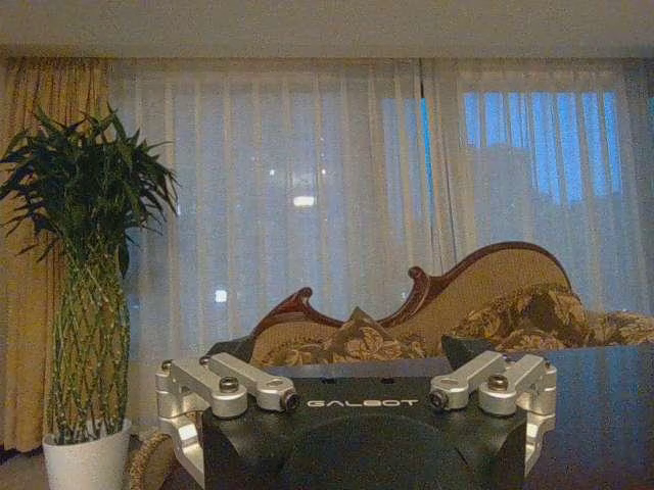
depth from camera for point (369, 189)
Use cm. about 271 cm
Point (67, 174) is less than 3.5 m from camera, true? yes
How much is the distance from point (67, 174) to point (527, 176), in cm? about 275 cm
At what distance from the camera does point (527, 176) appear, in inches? about 111 in
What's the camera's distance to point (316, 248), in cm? about 268 cm
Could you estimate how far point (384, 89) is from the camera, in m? about 2.73 m
